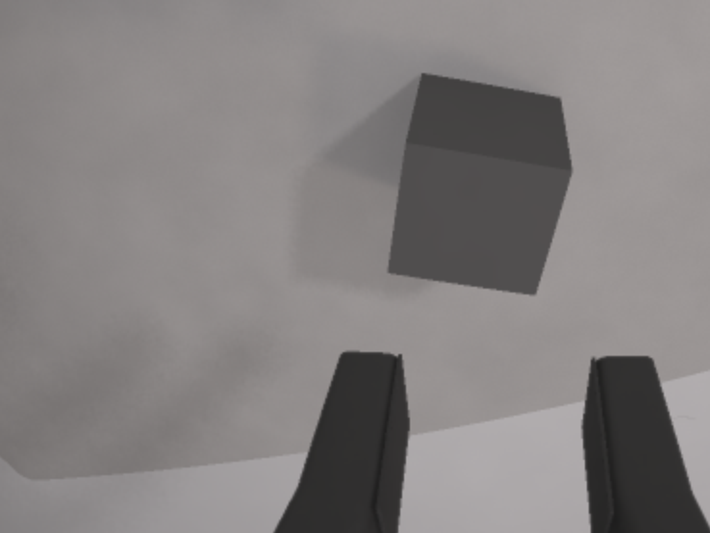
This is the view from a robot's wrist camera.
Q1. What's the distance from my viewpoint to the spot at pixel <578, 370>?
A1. 257 millimeters.

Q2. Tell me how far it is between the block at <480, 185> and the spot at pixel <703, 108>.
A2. 74 millimeters.

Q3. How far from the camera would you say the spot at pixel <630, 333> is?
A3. 242 millimeters.

